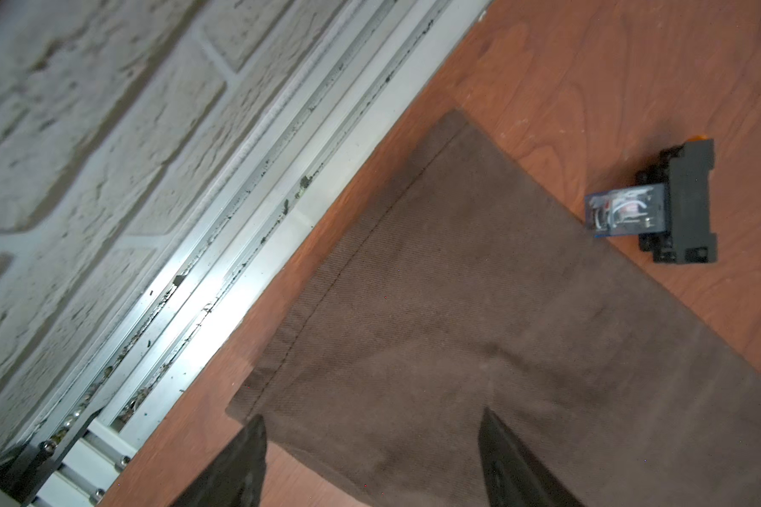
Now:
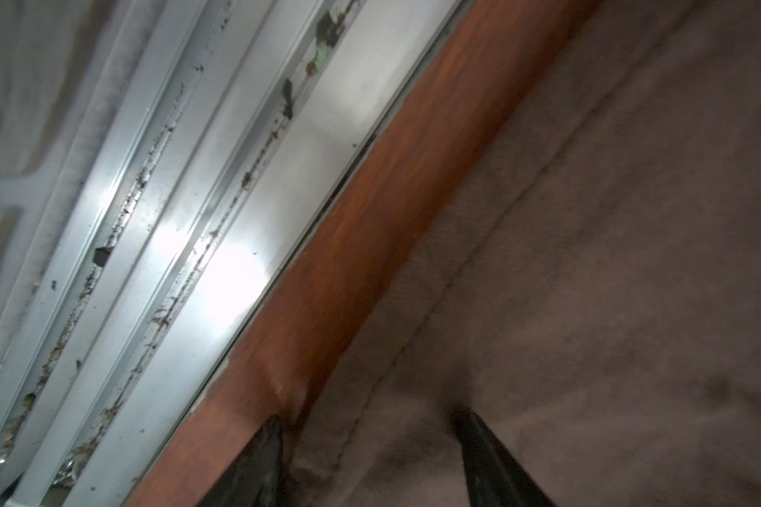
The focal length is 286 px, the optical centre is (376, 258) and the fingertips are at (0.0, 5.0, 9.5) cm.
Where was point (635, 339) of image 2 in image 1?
[439, 315]
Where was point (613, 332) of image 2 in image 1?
[426, 309]
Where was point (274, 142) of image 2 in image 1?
[277, 224]
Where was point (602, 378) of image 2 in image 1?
[424, 334]
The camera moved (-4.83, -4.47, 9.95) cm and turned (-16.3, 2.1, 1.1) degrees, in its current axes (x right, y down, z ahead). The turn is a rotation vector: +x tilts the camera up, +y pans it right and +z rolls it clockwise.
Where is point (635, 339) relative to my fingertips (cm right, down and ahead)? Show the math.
Match in image 1: (439, 315)
Lens distortion: small
Without the rotation = (439, 315) rotated by (16.3, -2.1, -1.1) degrees = (427, 232)
Shift in x = 427 - 635 = -208 px
Pixels from centre = 427 - 376 = 51 px
Depth = (focal length * move right - pixels from centre * move ahead) / shift = (286 * (-4.83) - 51 * 9.95) / (-208) = (-1381.38 - 507.45) / (-208) = -1888.83 / (-208) = 9.1 cm
Right of the camera: about 8.3 cm
Down from the camera: about 2.4 cm
From the fingertips = (right, down, depth) - fingertips = (8.3, 2.4, 9.1) - (0.0, 5.0, 9.5) = (8.3, -2.6, -0.4) cm
Would closing now pinch that exact spot? no
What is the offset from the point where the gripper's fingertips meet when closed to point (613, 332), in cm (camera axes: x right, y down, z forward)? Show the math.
Match in image 1: (426, 309)
Lens distortion: small
Without the rotation = (426, 309) rotated by (16.3, -2.1, -1.1) degrees = (415, 226)
Shift in x = 415 - 613 = -198 px
Pixels from centre = 415 - 376 = 39 px
Depth = (focal length * move right - pixels from centre * move ahead) / shift = (286 * (-4.83) - 39 * 9.95) / (-198) = (-1381.38 - 388.05) / (-198) = -1769.43 / (-198) = 8.9 cm
Right of the camera = (x - centre x) * depth / focal length = (613 - 376) * 8.9 / 286 = 7.4 cm
Down from the camera = (y - centre y) * depth / focal length = (332 - 258) * 8.9 / 286 = 2.3 cm
From the fingertips = (right, down, depth) - fingertips = (7.4, 2.3, 8.9) - (0.0, 5.0, 9.5) = (7.4, -2.7, -0.6) cm
Would closing now pinch that exact spot? no
